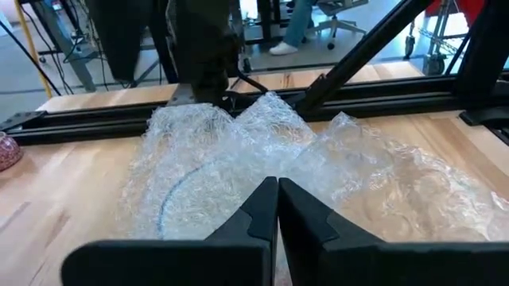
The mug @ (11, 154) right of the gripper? Nope
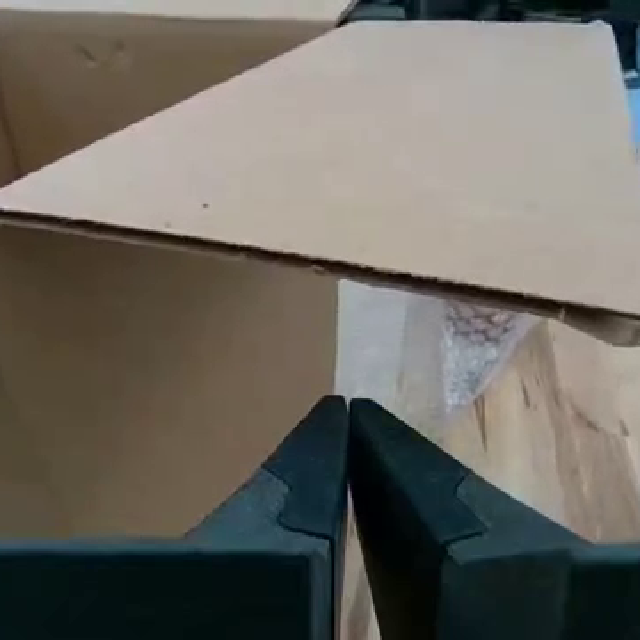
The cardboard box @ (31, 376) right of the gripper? Nope
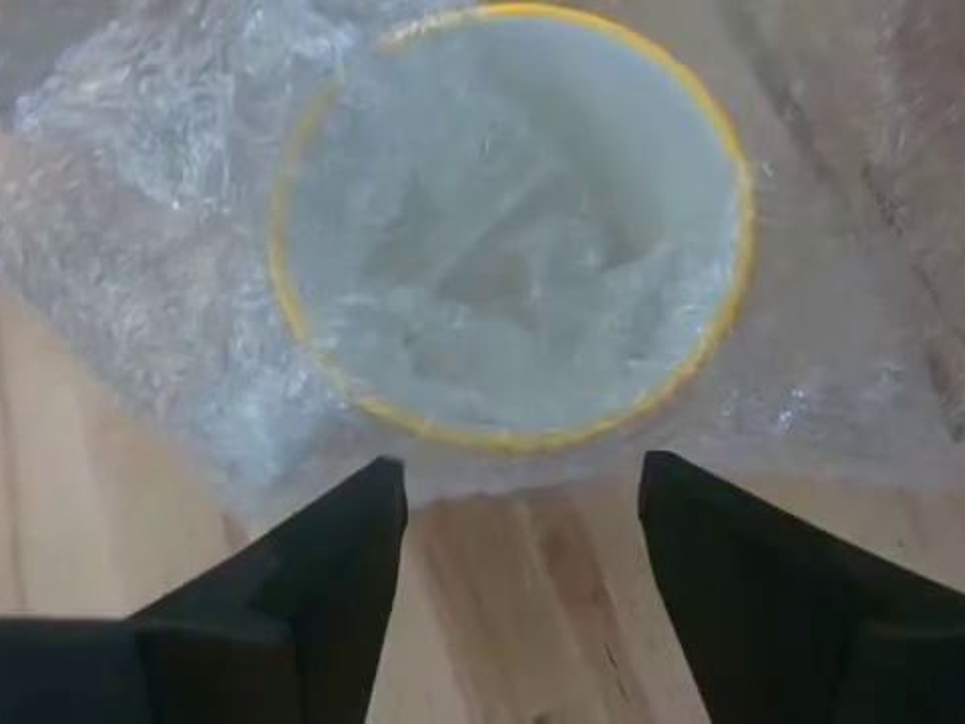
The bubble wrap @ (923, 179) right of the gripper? Yep
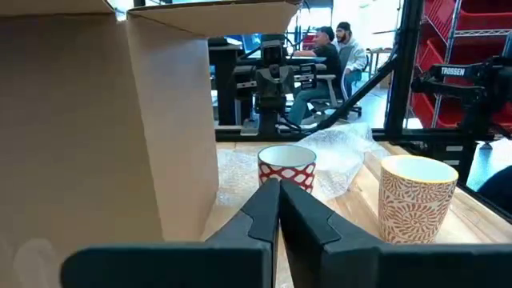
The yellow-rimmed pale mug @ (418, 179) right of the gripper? Yep
